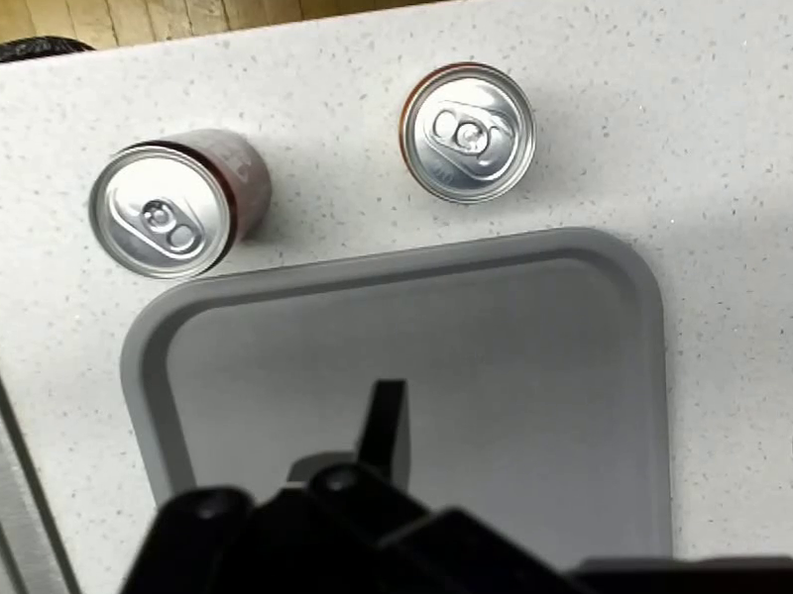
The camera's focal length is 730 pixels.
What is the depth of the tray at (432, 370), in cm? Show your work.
Real size ≈ 31.2 cm
Edges: (143, 450), (665, 385)
Apparent size = √((665 − 143)² + (450 − 385)²) = 526 px
Distance from the camera = focal length × real size / apparent size = 730 × 31.2 / 526 = 43.3 cm
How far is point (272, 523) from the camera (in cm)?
11.3
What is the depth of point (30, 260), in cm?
39.1
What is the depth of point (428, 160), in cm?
29.7
